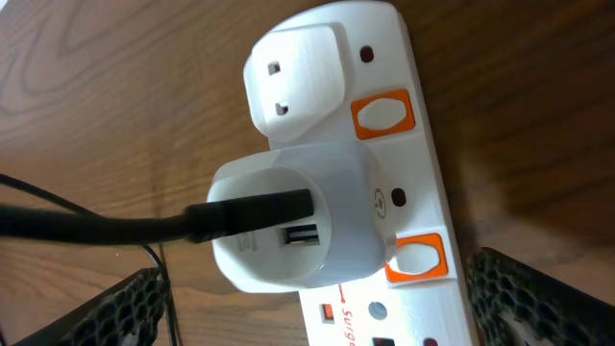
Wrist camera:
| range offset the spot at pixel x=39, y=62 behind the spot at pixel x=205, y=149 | 12 cm |
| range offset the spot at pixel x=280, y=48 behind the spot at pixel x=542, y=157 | 2 cm |
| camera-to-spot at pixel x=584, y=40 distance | 10 cm |
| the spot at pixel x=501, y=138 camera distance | 12 cm |
